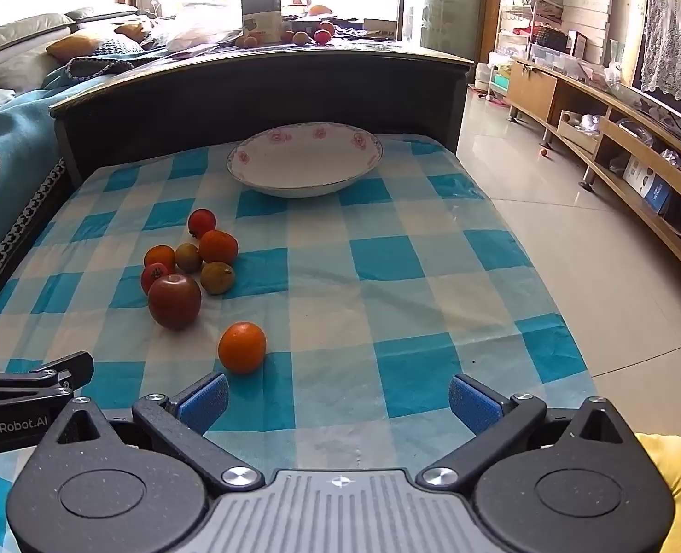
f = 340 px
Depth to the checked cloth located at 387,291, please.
About 26.4 cm.

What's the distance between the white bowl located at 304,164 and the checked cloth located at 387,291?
About 22.2 cm.

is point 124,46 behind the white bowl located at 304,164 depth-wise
Yes.

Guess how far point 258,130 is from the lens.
About 44.7 cm.

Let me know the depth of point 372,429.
About 18.5 cm.

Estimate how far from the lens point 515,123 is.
About 160.0 cm.

